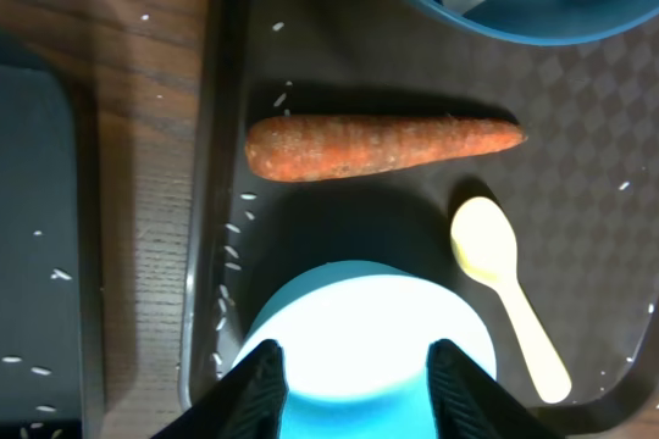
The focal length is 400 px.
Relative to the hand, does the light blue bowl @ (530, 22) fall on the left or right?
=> Right.
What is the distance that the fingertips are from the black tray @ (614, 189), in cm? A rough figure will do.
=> 20 centimetres.
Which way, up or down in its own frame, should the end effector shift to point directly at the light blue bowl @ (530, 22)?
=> Up.
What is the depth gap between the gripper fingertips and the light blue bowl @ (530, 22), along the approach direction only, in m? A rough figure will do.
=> 0.10 metres.
